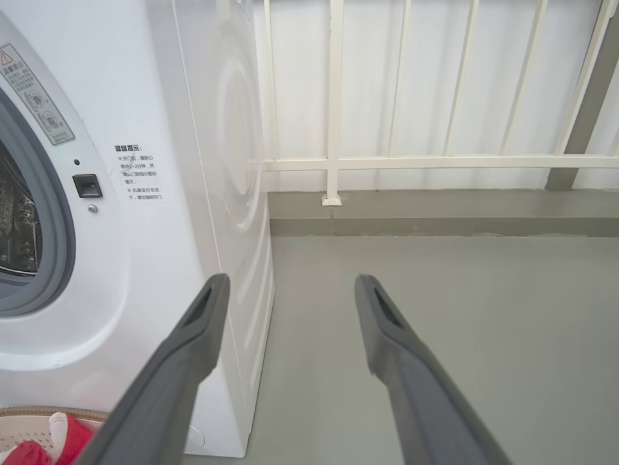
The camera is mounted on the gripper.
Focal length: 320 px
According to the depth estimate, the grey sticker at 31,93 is 23.9 centimeters from the camera.
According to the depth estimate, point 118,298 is 32.1 centimeters from the camera.
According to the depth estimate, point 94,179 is 27.0 centimeters from the camera.
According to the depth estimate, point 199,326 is 8.2 centimeters from the camera.
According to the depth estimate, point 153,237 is 27.6 centimeters from the camera.
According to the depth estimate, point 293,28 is 108.0 centimeters from the camera.
